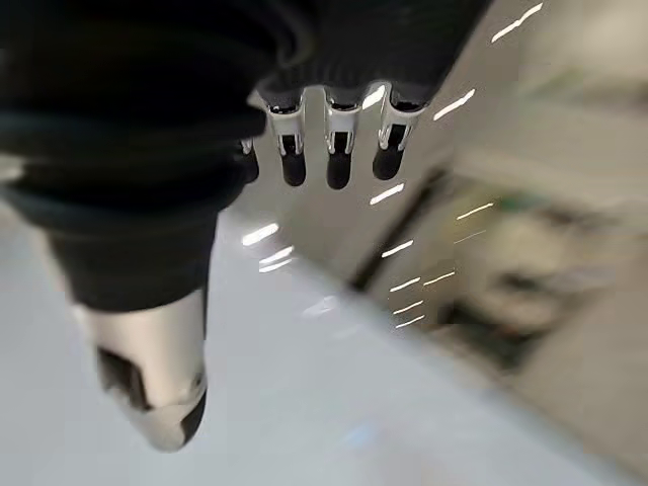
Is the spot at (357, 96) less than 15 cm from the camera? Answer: Yep.
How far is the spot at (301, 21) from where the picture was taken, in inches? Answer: 2.3 in.
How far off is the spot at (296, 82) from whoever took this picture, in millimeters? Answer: 79 mm.
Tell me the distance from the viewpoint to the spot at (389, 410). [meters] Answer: 0.426 m.
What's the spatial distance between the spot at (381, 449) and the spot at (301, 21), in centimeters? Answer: 46.1 cm.
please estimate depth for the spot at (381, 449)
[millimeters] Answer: 408 mm.
